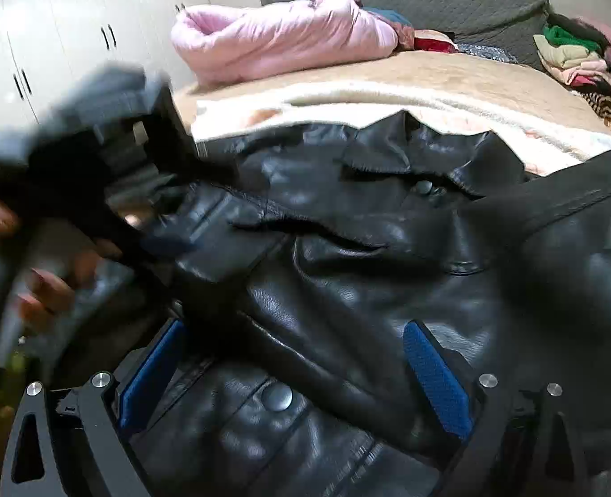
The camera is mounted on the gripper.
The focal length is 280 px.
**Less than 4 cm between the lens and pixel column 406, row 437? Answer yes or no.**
no

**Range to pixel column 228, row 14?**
80.5 cm

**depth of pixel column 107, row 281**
19.3 cm

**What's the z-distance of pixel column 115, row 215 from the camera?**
14.7 cm

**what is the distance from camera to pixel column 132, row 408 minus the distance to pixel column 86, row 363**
-8.2 cm

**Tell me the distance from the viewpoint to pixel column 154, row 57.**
166.9 cm

